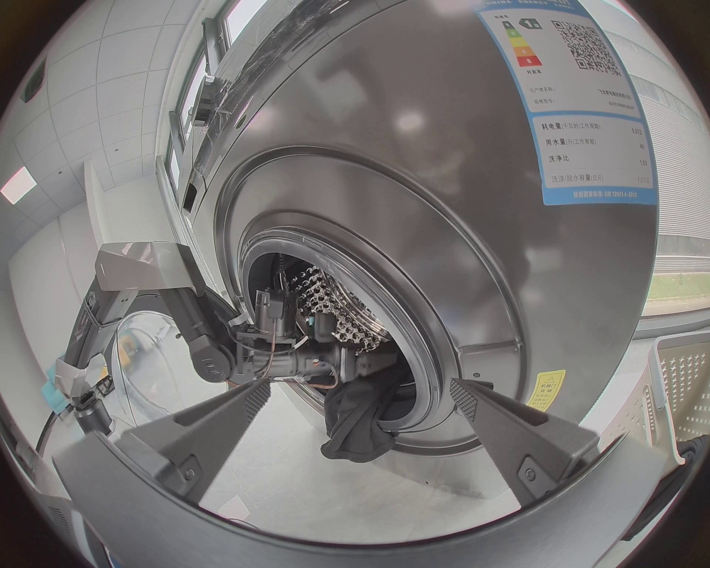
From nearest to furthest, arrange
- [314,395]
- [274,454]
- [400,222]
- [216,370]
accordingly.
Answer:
[400,222]
[216,370]
[314,395]
[274,454]

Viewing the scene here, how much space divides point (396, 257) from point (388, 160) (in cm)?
5.6

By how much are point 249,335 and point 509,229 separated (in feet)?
0.89

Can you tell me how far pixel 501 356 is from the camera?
0.329 ft

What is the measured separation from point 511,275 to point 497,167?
50mm

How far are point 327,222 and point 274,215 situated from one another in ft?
0.21

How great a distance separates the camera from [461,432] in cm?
16.0

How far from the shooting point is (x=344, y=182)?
0.11 metres

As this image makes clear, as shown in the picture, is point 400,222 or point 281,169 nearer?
point 400,222

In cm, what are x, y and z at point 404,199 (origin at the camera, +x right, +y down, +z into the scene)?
(2.5, -4.3, 9.3)

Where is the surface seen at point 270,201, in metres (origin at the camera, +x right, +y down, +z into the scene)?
(-0.076, -0.074, 0.156)

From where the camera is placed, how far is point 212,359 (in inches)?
7.58

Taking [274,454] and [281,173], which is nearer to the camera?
[281,173]

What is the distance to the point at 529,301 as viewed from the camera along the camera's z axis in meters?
0.08

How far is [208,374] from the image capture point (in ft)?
0.64

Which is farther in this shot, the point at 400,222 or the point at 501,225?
the point at 400,222

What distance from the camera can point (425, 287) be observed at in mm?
116

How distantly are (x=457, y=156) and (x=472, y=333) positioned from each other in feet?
0.33

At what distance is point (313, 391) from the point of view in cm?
35.3

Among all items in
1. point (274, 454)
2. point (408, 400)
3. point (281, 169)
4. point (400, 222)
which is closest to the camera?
point (400, 222)

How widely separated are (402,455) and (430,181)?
0.40 meters

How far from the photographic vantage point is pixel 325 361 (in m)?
0.24

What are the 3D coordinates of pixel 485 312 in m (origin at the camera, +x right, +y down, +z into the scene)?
(0.074, 0.016, 0.096)
